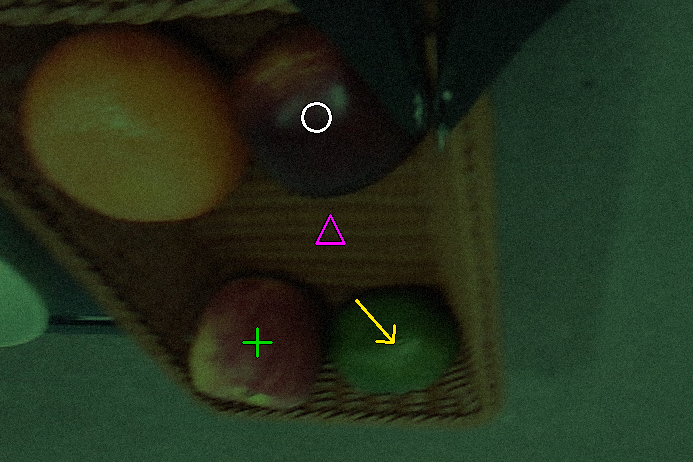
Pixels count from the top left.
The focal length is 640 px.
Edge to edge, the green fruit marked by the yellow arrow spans seven centimetres.
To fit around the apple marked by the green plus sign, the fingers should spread seven centimetres.
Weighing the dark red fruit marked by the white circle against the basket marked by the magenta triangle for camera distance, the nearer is the dark red fruit.
